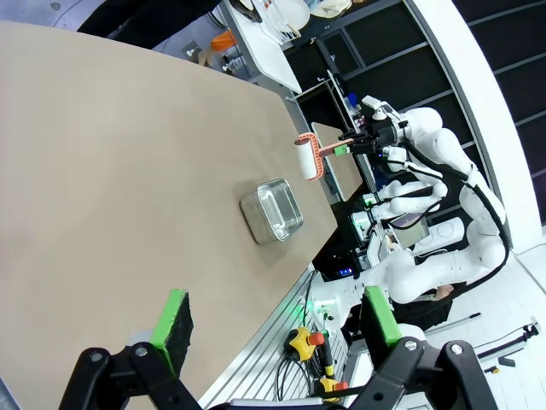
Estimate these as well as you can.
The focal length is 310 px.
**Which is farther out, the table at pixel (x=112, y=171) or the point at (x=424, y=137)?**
The point at (x=424, y=137)

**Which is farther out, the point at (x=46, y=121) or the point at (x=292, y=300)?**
The point at (x=292, y=300)

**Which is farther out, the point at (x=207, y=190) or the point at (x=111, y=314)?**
The point at (x=207, y=190)

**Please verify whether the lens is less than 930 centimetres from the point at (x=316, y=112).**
Yep

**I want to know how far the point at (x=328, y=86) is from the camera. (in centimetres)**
Roughly 388.0 centimetres

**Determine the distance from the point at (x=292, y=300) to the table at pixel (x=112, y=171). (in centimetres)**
Roughly 76.7 centimetres

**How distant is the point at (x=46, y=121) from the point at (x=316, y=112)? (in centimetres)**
Roughly 415.0 centimetres

